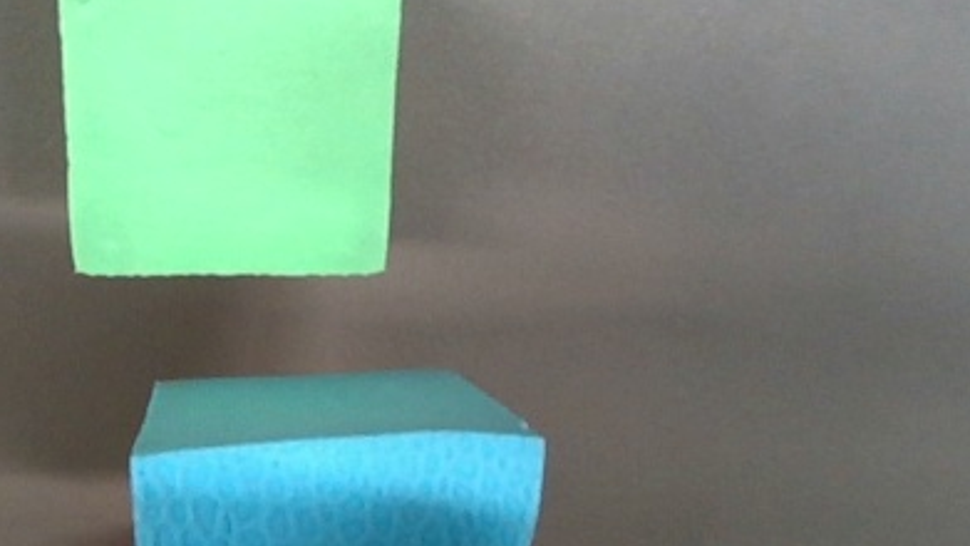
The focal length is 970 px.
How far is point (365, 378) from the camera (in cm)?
19.1
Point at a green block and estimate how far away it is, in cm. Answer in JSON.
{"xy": [226, 55], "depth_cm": 17.1}
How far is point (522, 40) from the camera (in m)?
0.239
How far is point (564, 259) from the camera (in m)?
0.262
